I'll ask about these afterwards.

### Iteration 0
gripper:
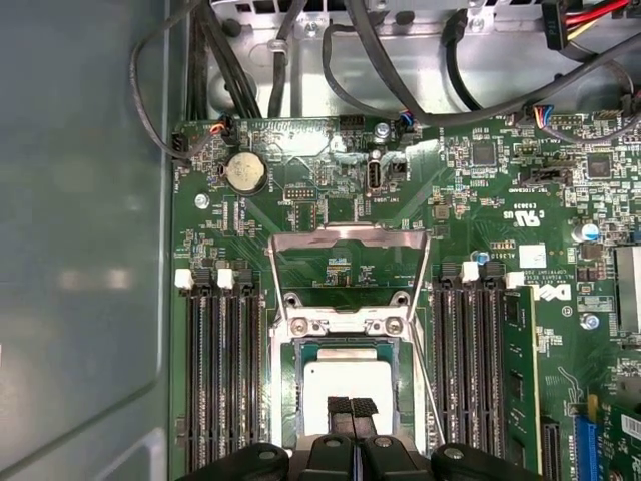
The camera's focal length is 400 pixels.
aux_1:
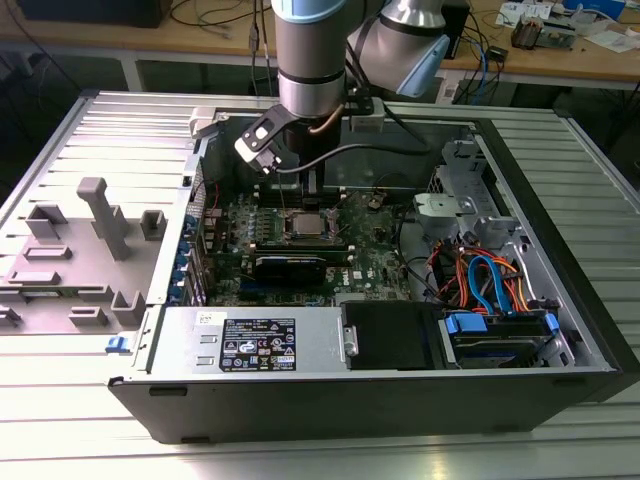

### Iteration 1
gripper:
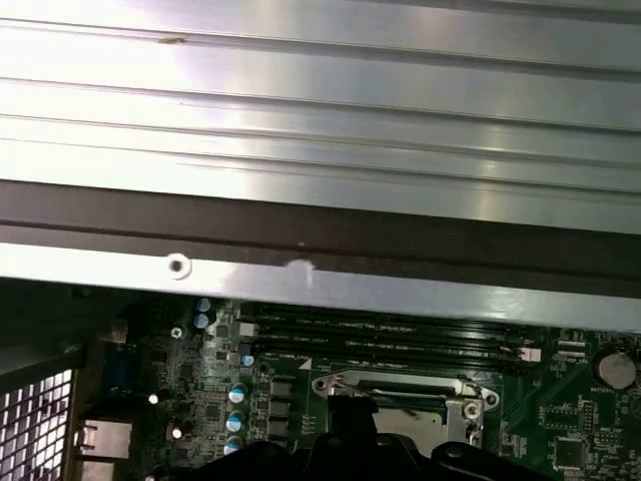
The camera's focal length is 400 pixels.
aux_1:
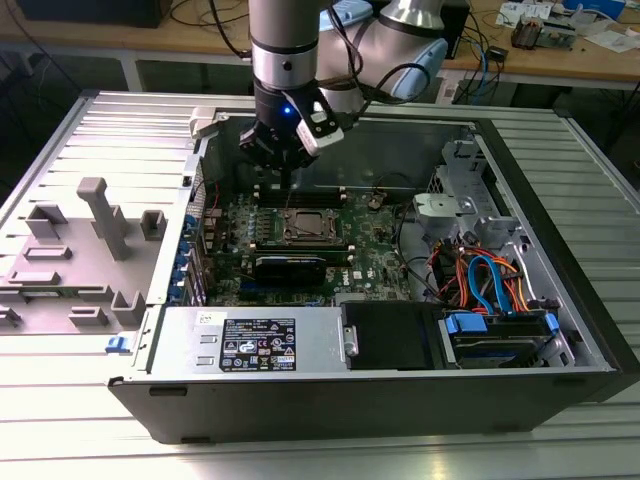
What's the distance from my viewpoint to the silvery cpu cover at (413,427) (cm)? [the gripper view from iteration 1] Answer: 20.9
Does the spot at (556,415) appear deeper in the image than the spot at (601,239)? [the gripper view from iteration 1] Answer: yes
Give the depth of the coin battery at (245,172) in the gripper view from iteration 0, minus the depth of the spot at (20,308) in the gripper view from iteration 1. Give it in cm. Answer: 9.2
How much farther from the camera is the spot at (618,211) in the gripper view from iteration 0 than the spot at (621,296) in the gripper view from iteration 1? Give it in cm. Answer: 12.5
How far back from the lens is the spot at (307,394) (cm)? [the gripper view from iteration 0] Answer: 19.0
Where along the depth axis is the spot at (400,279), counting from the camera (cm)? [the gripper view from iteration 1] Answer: 7.4
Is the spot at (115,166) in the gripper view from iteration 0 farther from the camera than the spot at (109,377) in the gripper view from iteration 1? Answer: no
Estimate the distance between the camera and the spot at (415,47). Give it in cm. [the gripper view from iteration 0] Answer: 22.3
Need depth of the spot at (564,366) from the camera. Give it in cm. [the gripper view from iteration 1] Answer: 21.9
